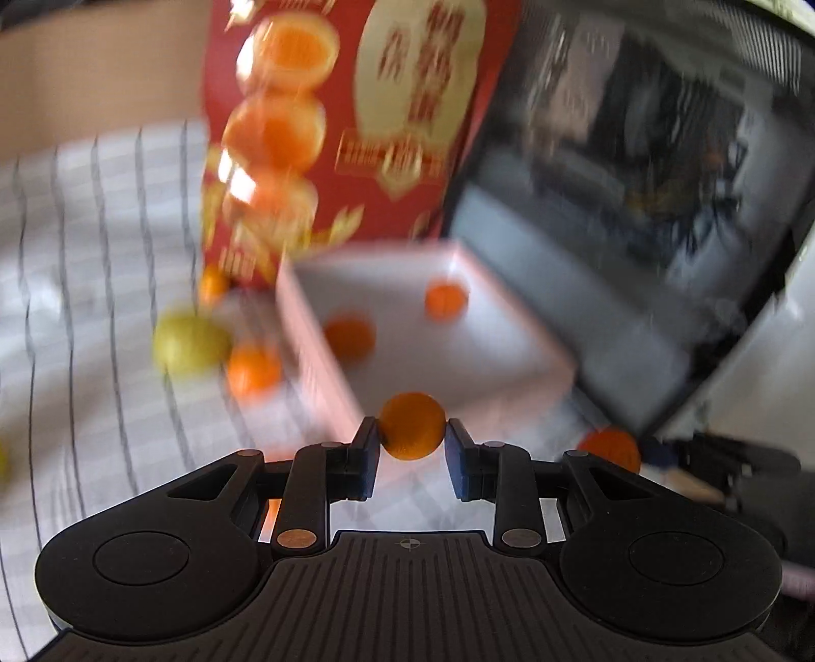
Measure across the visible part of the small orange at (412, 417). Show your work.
Physical span ≈ 2.6 cm
Edges: (412, 392), (412, 460)
Span in the image = 460 - 392 = 68 px
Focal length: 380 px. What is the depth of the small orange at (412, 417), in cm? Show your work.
Depth = focal length · physical span / span in the image = 380 · 2.6 / 68 = 14.5 cm
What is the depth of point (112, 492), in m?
0.19
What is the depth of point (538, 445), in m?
0.32
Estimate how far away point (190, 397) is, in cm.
26.4
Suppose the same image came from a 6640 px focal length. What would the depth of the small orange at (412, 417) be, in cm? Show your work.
Depth = focal length · physical span / span in the image = 6640 · 2.6 / 68 = 253.9 cm
